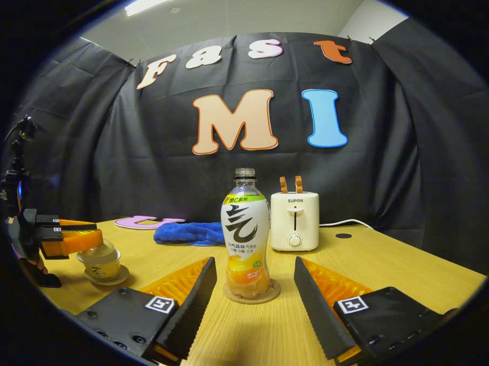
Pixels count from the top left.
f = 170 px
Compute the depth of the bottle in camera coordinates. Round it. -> 8 inches
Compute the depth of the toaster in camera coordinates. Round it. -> 17 inches
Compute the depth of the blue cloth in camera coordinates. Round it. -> 18 inches
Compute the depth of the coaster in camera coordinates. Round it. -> 8 inches
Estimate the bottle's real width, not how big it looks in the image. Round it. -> 2 inches
